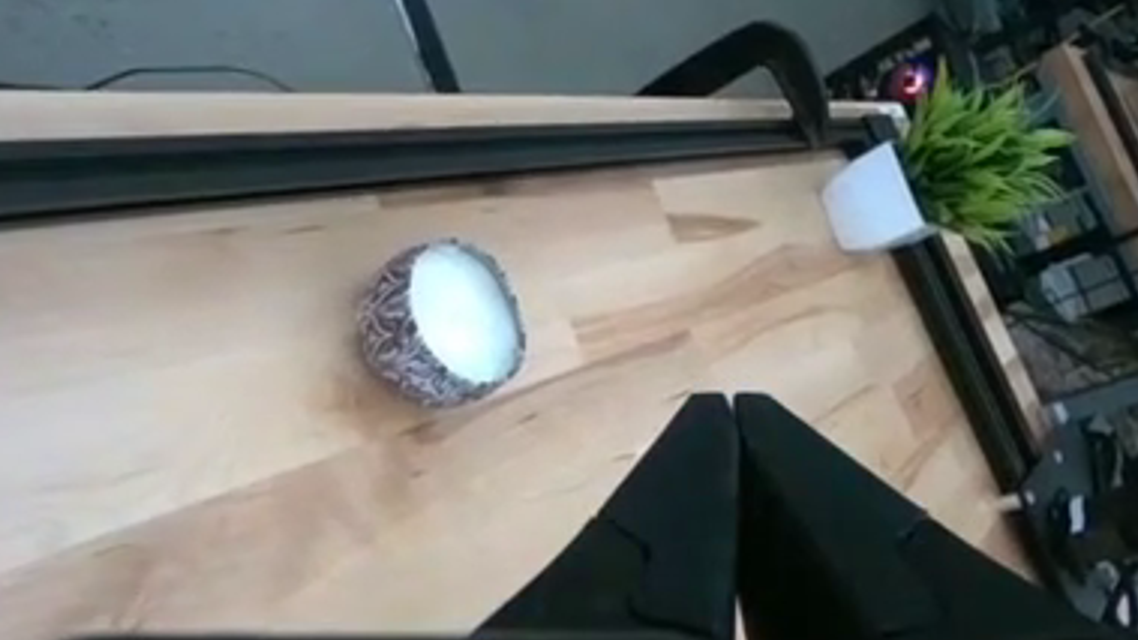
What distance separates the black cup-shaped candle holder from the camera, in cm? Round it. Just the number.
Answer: 36
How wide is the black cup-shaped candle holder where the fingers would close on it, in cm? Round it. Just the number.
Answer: 7
